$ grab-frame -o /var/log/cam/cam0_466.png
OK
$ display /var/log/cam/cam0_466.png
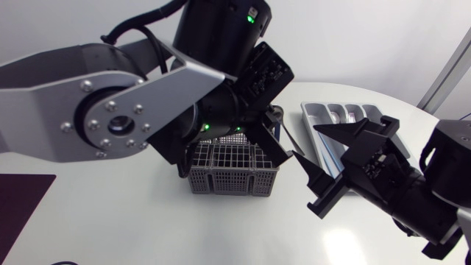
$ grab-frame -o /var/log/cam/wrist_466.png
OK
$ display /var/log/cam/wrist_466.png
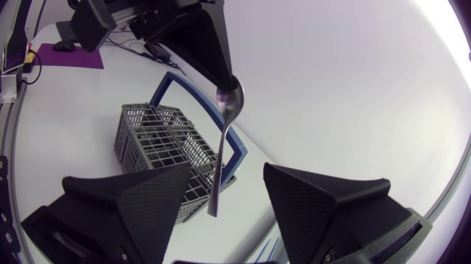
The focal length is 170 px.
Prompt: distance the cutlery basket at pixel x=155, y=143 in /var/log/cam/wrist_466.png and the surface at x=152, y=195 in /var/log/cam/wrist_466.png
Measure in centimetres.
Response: 21.6

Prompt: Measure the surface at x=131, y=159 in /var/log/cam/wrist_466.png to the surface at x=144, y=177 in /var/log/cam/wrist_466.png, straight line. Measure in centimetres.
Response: 23.5

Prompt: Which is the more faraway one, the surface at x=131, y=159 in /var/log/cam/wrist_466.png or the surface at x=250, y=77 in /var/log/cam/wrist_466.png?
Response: surface at x=250, y=77 in /var/log/cam/wrist_466.png

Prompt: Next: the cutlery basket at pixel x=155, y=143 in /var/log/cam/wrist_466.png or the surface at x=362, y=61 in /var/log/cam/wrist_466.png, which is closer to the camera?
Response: cutlery basket at pixel x=155, y=143 in /var/log/cam/wrist_466.png

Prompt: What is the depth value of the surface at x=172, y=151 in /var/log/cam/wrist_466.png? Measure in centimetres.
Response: 26.5

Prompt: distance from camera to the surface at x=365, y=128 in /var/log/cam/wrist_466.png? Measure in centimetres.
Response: 54.0

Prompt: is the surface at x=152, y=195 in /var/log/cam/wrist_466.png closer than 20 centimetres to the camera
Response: yes

